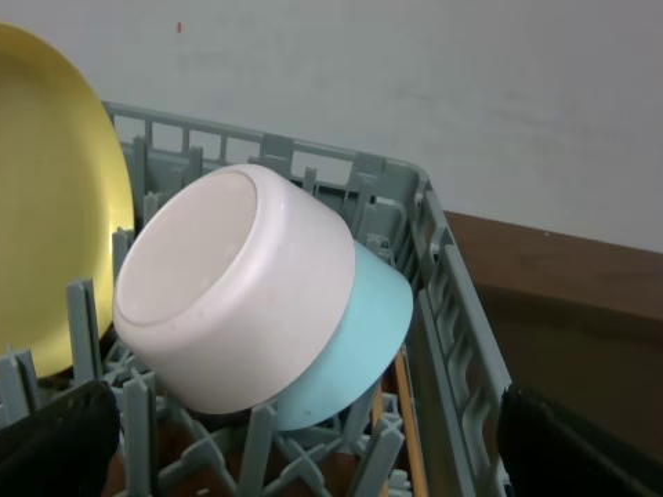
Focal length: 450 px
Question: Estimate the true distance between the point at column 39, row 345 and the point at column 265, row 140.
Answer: Approx. 28.3 cm.

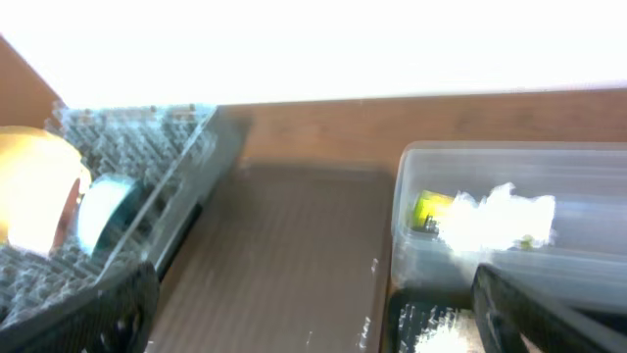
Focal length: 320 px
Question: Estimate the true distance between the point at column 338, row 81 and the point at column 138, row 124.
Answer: Approx. 41.9 cm.

